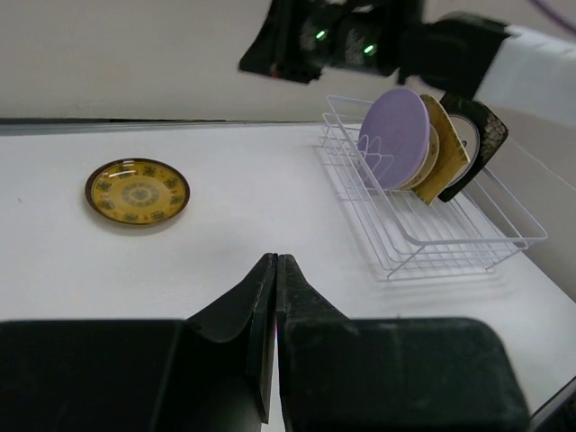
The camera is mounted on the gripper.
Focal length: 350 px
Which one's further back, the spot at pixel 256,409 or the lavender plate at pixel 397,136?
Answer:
The lavender plate at pixel 397,136
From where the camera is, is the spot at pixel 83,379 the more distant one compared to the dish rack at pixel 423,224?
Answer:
No
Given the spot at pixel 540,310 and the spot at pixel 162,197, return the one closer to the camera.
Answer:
The spot at pixel 162,197
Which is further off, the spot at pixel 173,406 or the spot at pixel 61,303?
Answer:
The spot at pixel 61,303
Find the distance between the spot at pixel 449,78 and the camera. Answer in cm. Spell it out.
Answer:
Twenty-eight centimetres
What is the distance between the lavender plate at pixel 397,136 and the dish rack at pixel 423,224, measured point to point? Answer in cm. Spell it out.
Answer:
Nineteen centimetres
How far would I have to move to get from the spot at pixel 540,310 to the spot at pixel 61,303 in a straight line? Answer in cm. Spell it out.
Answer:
Seventy-five centimetres
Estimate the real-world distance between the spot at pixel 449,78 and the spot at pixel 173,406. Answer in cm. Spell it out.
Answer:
Thirty-one centimetres
